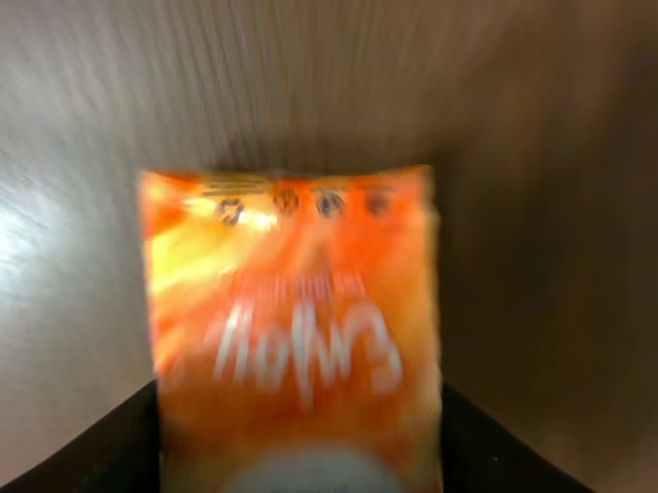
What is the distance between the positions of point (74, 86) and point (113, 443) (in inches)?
2.92

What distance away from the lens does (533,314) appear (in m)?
0.118

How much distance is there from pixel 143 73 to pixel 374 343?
7.4cm

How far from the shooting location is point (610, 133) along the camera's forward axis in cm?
10.6

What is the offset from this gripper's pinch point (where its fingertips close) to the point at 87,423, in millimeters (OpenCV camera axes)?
(-58, 15, 21)

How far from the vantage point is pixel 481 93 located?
0.101m

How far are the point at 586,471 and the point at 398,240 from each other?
10.8 centimetres

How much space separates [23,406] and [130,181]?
0.231ft

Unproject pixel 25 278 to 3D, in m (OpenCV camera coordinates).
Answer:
(-0.075, 0.008, 0.104)

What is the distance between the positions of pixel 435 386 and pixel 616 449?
8.9 centimetres

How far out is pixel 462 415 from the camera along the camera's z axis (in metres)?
0.077

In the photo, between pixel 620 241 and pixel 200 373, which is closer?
pixel 200 373

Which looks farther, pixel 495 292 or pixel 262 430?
pixel 495 292

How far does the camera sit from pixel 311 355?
0.076 metres

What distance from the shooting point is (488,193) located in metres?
0.108

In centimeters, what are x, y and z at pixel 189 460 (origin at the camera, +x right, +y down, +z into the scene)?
(-2.5, 3.8, 7.6)

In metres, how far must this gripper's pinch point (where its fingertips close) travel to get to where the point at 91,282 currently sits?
0.057

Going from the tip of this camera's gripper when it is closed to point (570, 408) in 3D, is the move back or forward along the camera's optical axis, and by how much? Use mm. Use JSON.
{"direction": "forward", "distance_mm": 33}

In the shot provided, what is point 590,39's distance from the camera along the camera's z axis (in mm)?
100

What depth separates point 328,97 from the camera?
0.323 ft

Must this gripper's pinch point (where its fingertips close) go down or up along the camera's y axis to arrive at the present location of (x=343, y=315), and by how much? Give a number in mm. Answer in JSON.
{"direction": "up", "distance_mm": 22}

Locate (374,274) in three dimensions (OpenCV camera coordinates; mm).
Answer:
(8, 5, 77)

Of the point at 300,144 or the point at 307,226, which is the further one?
the point at 300,144

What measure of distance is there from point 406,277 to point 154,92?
67mm

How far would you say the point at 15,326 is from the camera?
10.7cm
